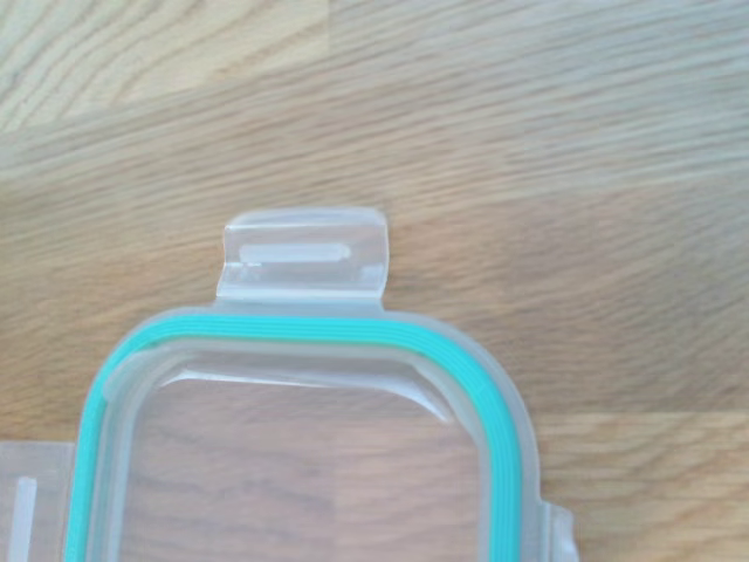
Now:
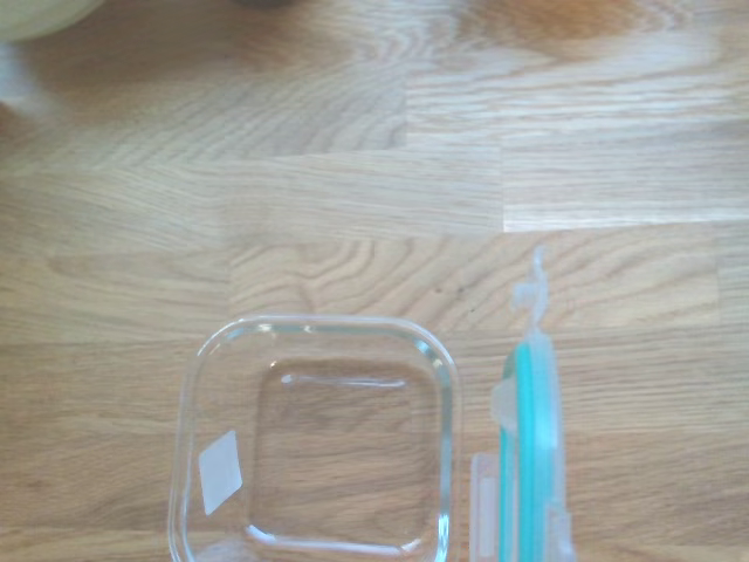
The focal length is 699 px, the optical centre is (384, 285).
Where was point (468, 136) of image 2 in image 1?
out of view
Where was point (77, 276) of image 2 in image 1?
out of view
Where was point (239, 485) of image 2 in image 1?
out of view
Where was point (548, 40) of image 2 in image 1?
out of view
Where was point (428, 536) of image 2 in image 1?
out of view
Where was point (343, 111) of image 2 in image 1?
out of view
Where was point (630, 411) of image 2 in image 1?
[197, 215]
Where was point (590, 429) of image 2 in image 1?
[145, 250]
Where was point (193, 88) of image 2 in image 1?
out of view
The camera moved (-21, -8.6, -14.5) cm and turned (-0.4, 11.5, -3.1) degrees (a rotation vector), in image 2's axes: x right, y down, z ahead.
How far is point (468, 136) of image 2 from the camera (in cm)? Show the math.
In image 1: out of view, so can't triangulate
Depth by eye ≈ 37.5 cm
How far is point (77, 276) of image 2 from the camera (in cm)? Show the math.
In image 1: out of view, so can't triangulate
Depth by eye ≈ 40.4 cm
